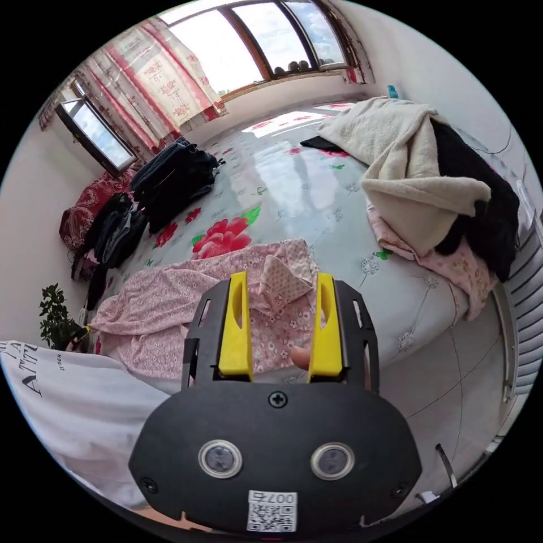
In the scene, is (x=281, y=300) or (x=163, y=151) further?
(x=163, y=151)

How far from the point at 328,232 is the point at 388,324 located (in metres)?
0.202

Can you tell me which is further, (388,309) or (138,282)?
(138,282)

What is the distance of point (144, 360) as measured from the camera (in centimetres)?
31.3

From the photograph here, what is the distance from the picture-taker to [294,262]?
0.951 feet

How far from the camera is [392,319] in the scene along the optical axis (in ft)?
0.635

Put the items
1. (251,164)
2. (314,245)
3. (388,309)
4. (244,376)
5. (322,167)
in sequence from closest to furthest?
(244,376) < (388,309) < (314,245) < (322,167) < (251,164)

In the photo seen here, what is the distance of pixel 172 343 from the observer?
12.23 inches

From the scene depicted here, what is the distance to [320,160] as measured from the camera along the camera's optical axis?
0.431 meters

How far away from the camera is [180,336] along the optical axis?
1.016 ft

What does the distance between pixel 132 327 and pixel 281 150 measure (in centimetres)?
89.7

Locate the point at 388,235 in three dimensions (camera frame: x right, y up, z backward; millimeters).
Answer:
(209, 72, -225)

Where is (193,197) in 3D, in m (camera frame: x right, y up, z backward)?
(-0.336, 0.348, -0.599)

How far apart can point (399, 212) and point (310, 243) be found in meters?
0.174

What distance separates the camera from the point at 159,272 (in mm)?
414

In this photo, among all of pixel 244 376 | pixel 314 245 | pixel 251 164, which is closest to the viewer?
pixel 244 376

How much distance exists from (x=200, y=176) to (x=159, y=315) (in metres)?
0.543

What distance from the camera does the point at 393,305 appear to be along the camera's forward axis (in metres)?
0.200

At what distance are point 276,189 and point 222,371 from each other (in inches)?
18.58

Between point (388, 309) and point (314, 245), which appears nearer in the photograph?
point (388, 309)

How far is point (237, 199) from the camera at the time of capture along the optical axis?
0.474 m

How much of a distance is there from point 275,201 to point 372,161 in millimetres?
295

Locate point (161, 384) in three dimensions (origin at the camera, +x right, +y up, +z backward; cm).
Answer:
(-25.9, -25.7, -27.3)
